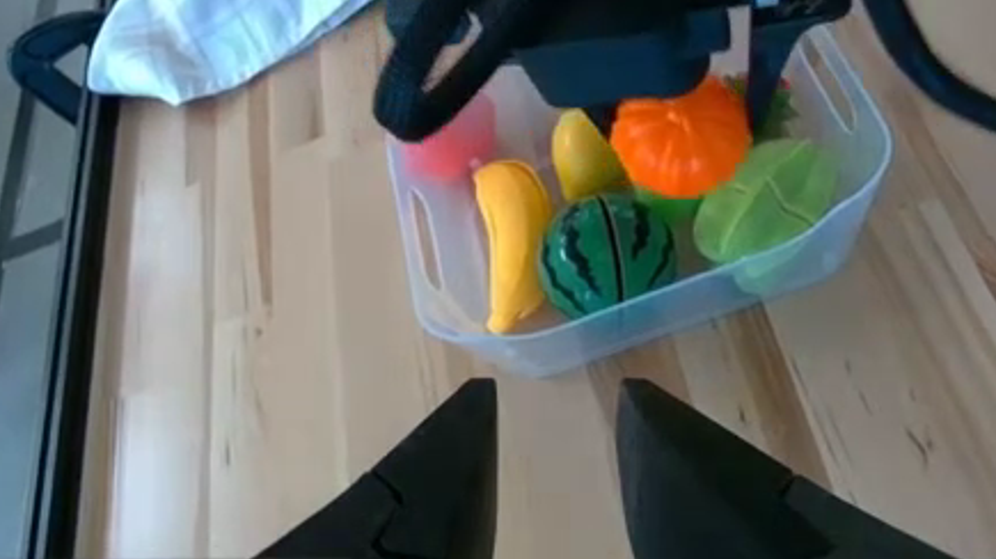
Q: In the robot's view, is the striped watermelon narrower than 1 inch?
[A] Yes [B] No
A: B
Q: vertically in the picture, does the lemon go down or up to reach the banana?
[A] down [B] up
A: A
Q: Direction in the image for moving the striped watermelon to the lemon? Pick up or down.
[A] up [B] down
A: A
